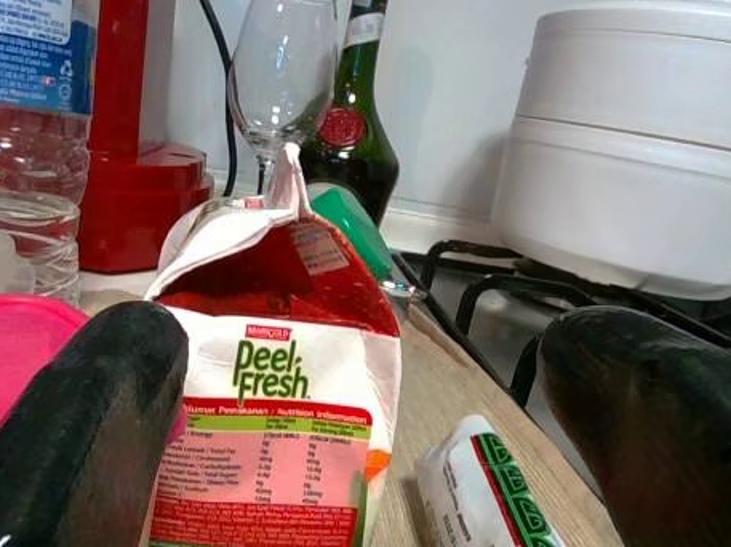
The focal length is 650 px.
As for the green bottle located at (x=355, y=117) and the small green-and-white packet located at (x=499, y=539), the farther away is the green bottle.
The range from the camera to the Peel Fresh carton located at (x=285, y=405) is 5.9 in.
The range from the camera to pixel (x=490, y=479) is 6.8 in.
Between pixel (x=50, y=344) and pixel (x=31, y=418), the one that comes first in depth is pixel (x=31, y=418).
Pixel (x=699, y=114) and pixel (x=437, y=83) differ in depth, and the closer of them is pixel (x=699, y=114).
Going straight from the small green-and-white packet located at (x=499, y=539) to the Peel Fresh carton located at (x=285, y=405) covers 2.3 in.
